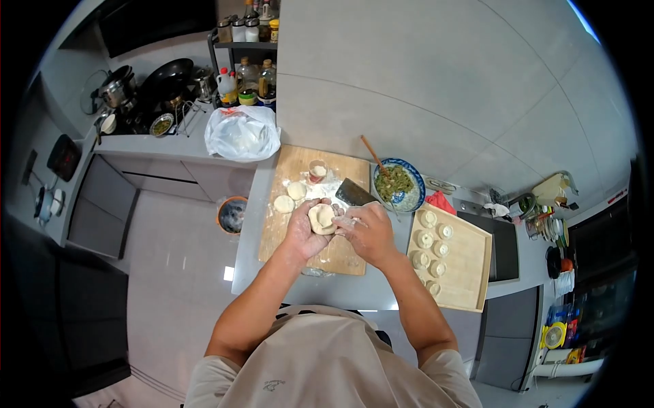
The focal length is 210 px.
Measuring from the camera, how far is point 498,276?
1016mm

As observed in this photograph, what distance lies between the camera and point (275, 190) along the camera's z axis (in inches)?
28.57

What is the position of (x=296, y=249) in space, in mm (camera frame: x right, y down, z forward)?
(-56, 82, 385)

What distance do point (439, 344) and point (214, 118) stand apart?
40.98 inches

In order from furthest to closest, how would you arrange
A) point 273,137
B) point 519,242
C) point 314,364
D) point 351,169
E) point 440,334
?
point 519,242, point 351,169, point 273,137, point 440,334, point 314,364

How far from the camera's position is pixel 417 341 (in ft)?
1.121

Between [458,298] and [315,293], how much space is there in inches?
24.95

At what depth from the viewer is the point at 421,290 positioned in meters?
0.370

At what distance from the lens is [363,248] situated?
1.208 ft

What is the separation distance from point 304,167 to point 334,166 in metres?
0.117

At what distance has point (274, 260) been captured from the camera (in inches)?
14.84

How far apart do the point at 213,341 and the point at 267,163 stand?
2.112 feet

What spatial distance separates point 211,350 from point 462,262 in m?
0.977

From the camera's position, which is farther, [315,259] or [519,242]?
[519,242]

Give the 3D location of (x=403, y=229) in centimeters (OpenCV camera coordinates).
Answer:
(30.3, 9.2, 77.6)

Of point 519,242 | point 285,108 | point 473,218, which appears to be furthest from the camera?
point 473,218

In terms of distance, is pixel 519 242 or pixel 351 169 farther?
pixel 519 242

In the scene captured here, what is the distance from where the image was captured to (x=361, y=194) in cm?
78.5

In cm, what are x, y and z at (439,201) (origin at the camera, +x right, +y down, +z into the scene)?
(51.3, -2.3, 85.4)

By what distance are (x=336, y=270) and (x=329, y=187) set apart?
0.985ft

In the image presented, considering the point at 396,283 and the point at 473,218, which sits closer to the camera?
the point at 396,283

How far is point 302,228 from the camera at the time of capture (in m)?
0.391

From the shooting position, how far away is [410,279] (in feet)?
1.229
